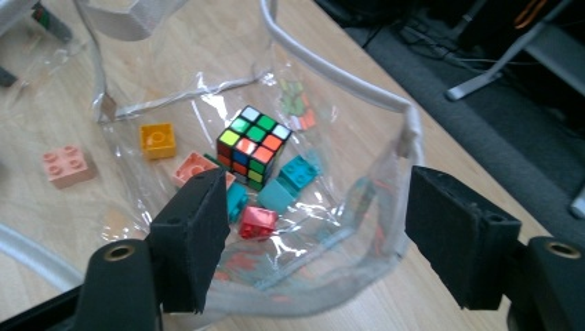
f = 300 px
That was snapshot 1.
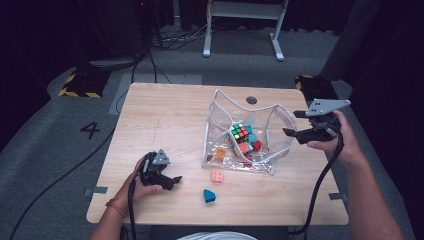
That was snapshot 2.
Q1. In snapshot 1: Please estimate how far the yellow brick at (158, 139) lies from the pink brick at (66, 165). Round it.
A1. Roughly 3 inches

